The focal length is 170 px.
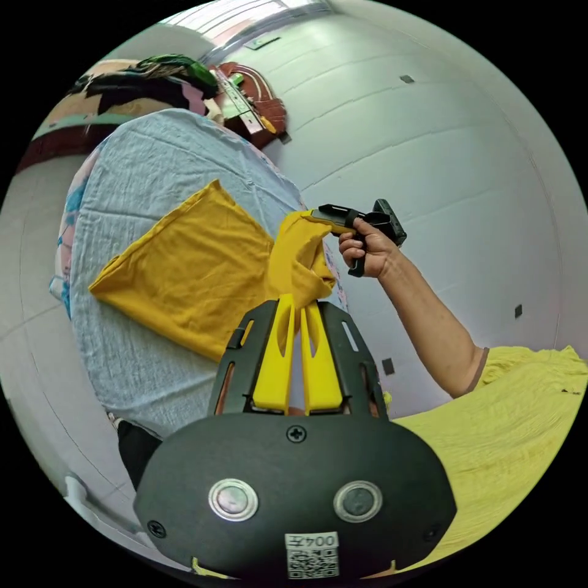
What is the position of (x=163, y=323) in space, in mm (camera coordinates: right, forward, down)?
(-175, 189, 30)

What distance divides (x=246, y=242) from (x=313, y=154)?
125.8 cm

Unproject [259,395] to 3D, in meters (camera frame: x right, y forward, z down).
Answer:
(-0.015, 0.062, 0.038)

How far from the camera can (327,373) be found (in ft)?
0.24

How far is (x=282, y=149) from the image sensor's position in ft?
3.77

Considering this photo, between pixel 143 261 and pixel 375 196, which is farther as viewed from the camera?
pixel 375 196

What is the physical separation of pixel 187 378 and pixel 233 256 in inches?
9.97

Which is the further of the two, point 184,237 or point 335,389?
point 184,237

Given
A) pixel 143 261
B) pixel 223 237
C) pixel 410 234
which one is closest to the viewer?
pixel 143 261

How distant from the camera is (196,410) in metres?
0.19

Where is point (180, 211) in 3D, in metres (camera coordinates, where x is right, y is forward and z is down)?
(-0.214, 0.253, -0.165)

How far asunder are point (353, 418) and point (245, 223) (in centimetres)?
47.6

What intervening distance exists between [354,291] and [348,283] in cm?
7.7

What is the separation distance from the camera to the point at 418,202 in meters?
0.94

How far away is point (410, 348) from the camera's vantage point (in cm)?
126.4

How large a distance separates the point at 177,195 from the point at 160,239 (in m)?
0.14

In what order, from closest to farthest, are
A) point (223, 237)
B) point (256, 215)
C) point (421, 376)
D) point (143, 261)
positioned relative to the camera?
point (143, 261) → point (223, 237) → point (256, 215) → point (421, 376)

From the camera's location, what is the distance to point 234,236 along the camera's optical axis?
373mm

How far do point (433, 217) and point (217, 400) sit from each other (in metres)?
1.49

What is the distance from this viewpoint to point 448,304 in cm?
105.0

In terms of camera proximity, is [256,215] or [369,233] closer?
[369,233]

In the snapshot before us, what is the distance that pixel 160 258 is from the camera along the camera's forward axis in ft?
0.68

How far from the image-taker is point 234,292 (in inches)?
12.84
